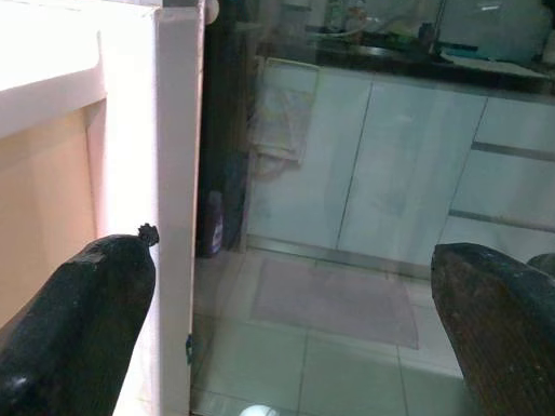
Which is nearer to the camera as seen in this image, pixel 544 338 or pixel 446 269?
pixel 544 338

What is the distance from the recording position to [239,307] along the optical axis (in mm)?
898

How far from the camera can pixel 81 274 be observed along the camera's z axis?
2.85 inches

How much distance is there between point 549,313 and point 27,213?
429 mm

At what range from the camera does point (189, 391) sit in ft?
3.019

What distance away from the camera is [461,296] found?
88 mm

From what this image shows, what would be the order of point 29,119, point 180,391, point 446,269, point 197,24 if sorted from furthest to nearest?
point 180,391 > point 197,24 > point 29,119 > point 446,269

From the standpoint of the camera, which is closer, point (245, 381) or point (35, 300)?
point (35, 300)

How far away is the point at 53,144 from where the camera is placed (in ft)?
1.370

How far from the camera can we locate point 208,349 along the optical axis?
0.917 m

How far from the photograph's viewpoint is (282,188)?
88.2cm

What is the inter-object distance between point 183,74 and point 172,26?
0.069m

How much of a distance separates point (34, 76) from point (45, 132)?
0.179 ft

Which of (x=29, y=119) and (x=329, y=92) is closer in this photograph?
(x=29, y=119)

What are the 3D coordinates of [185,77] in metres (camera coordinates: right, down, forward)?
(-0.116, -0.164, 0.550)

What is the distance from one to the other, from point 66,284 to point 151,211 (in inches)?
18.70

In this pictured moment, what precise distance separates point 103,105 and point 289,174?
1.511 ft

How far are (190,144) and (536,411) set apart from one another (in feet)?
1.975

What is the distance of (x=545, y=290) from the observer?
0.073m

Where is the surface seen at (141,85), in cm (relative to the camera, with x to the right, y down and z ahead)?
(-14.4, -12.9, 46.2)

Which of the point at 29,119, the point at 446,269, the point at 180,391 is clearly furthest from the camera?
the point at 180,391

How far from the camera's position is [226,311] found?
2.948ft

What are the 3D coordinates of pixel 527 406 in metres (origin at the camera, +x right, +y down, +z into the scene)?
(0.038, 0.031, 0.069)
